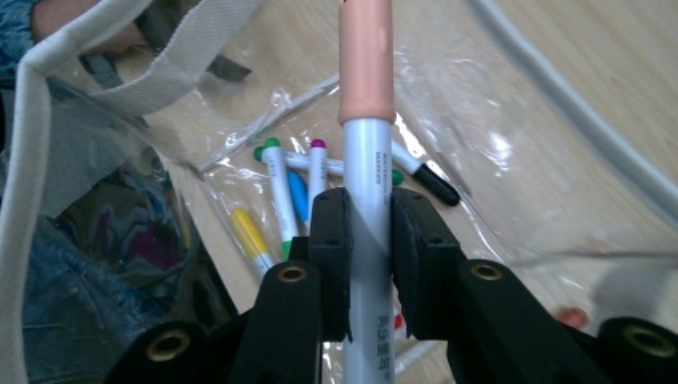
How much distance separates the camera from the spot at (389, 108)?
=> around 4.3 in
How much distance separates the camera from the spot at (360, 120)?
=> around 4.3 in
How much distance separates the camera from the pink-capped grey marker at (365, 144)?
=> around 4.2 in
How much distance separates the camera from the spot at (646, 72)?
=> around 13.4 in
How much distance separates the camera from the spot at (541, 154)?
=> around 12.7 in
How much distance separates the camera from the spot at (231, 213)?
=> around 12.3 in
